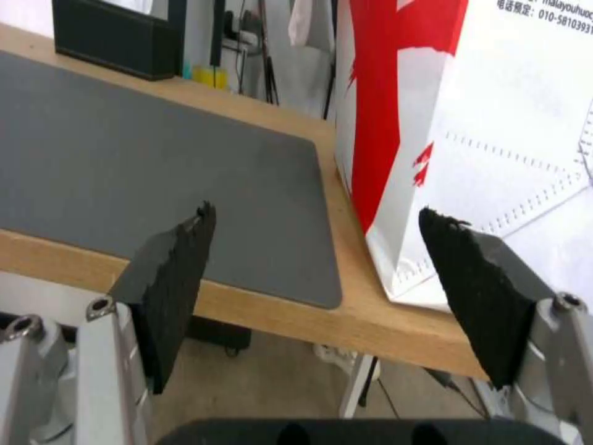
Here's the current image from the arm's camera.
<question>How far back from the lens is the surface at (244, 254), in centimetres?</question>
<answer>From the viewpoint of this photo, the surface at (244, 254) is 22.2 cm away.</answer>
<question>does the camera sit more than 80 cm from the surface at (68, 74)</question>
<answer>no</answer>
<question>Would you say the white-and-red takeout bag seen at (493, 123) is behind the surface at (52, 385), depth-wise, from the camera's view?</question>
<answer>yes</answer>
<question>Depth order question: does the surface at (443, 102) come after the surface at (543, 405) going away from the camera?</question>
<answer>yes</answer>
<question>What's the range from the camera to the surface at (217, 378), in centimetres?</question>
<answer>The estimated depth of the surface at (217, 378) from the camera is 105.3 cm.</answer>
